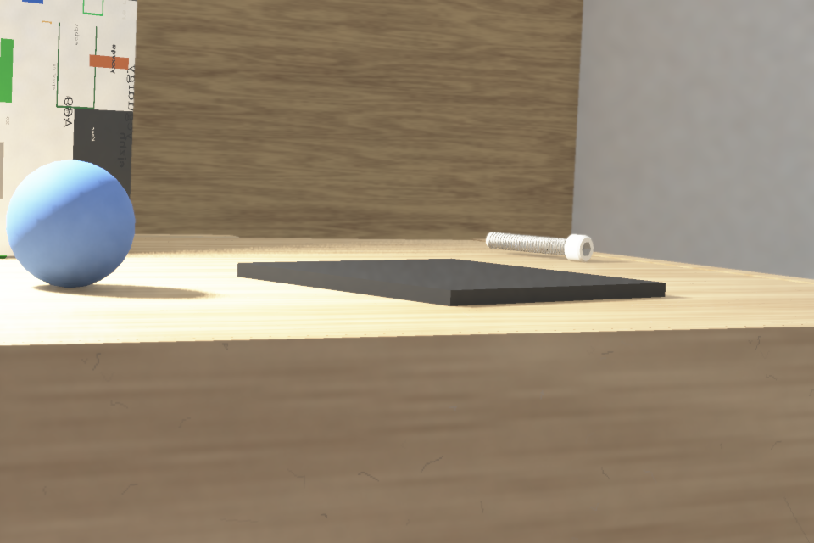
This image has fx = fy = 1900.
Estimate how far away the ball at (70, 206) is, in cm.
46.0
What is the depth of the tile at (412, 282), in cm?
52.3
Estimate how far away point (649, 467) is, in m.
0.43
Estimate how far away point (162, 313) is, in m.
0.42
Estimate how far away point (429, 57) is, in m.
4.35
